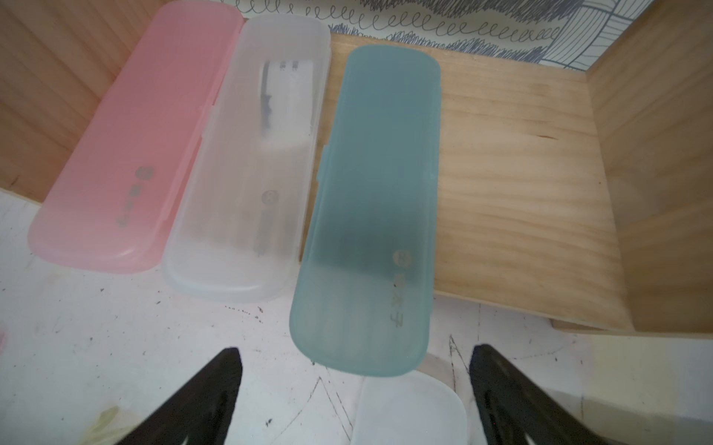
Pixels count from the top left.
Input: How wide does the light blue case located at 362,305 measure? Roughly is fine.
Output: 7 cm.
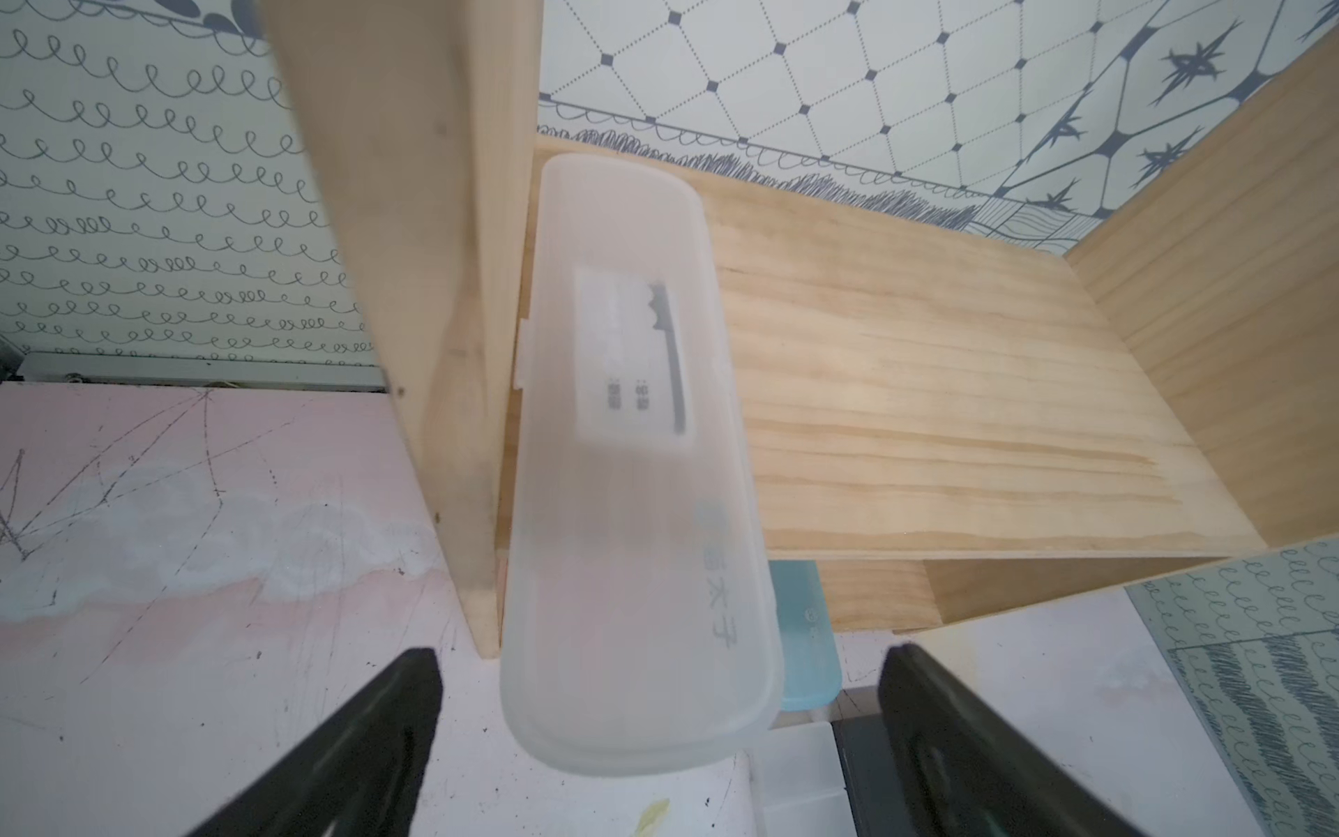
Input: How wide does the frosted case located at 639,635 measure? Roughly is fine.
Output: 7 cm.
